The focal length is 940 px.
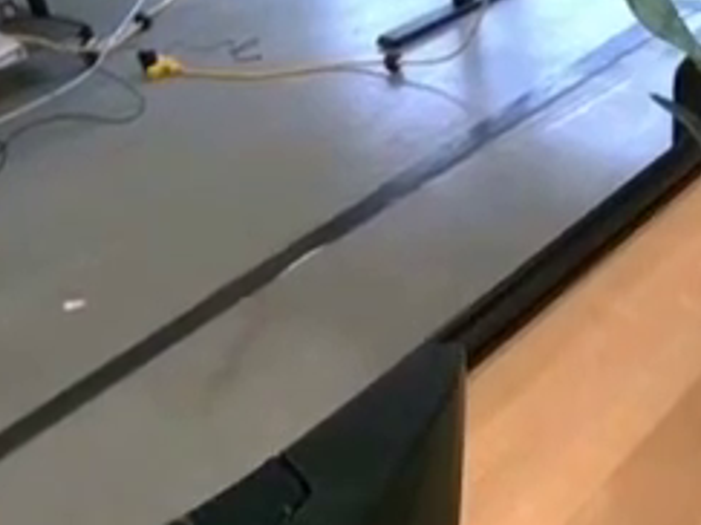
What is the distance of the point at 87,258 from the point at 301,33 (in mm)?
1345

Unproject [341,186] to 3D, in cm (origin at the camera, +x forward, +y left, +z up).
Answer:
(250.2, 1.3, 20.2)

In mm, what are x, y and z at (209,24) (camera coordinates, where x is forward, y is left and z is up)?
(3664, 518, 905)

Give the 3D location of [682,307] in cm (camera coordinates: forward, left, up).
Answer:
(48.8, -18.0, -2.5)

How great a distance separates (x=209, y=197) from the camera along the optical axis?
2.59 m

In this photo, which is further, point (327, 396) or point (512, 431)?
point (327, 396)

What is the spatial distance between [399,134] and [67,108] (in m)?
1.19

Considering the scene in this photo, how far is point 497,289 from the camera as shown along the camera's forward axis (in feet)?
1.68

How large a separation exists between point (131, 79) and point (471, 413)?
307.2 centimetres

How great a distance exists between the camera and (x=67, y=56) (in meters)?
3.60

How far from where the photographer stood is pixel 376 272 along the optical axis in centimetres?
216.1

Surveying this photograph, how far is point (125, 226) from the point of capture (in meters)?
2.55

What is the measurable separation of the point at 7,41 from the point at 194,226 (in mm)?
1374

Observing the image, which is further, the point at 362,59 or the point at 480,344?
the point at 362,59

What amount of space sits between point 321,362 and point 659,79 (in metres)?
1.45

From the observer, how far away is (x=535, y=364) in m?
0.47

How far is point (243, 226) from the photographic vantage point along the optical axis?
2431 mm

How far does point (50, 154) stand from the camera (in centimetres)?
298.1

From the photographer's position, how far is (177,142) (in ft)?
9.47

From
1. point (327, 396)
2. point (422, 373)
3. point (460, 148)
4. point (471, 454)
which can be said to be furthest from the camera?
point (460, 148)

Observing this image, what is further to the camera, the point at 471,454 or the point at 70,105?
the point at 70,105

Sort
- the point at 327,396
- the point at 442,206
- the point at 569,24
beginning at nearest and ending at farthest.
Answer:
1. the point at 327,396
2. the point at 442,206
3. the point at 569,24

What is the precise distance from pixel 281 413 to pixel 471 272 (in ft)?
1.76
